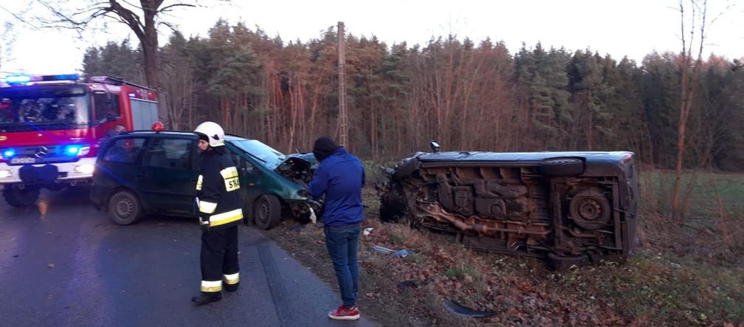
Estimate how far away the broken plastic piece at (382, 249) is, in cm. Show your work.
Edges: (370, 247), (393, 252)
Actual size: about 33.6 cm
Size in pixels = sqrt((393 - 370)^2 + (252 - 247)^2) = 24 px
Focal length: about 530 px
Distance from the camera = focal length * actual size / size in pixels = 530 * 33.6 / 24 = 742.0 cm
